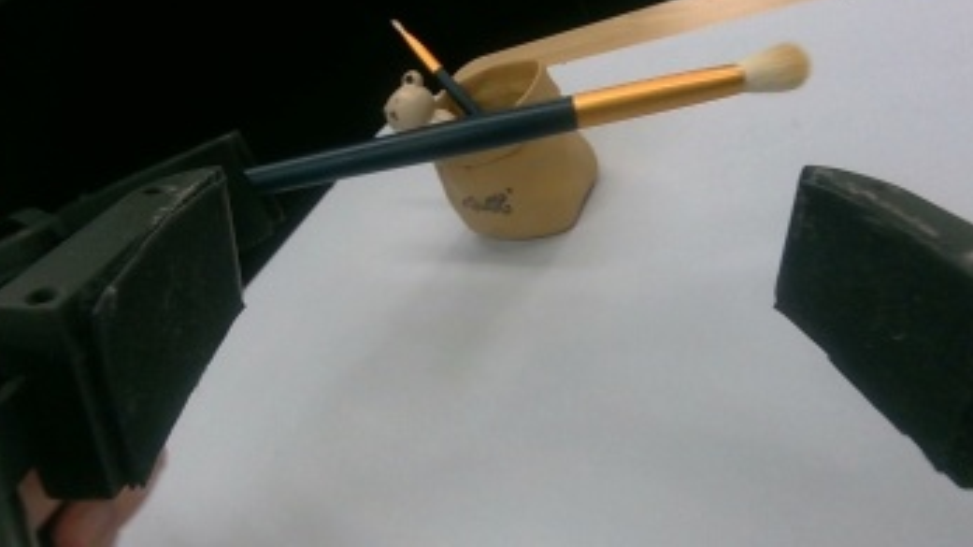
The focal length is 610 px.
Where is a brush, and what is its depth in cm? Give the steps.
Location: (413, 147)
Opposite edges: (256, 189), (808, 62)
Size in the image = sqrt((808 - 256)^2 + (189 - 62)^2) = 566 px
Physical size: about 12.0 cm
Distance = focal length * physical size / size in the image = 610 * 12.0 / 566 = 12.9 cm
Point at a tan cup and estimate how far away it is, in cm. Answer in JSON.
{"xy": [517, 186], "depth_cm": 30.8}
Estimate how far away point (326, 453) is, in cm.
30.0
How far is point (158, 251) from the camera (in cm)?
7.2
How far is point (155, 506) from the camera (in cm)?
34.6
